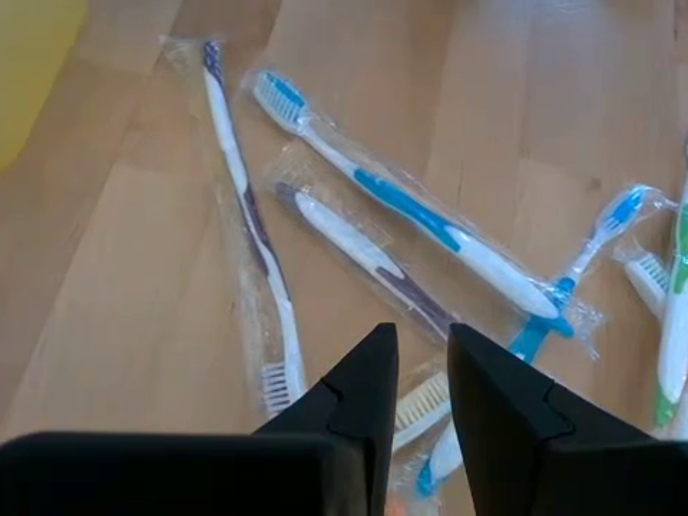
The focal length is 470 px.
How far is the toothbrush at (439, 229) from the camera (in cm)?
21.6
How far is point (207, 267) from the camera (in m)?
0.20
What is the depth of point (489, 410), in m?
0.08
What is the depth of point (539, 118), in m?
0.25
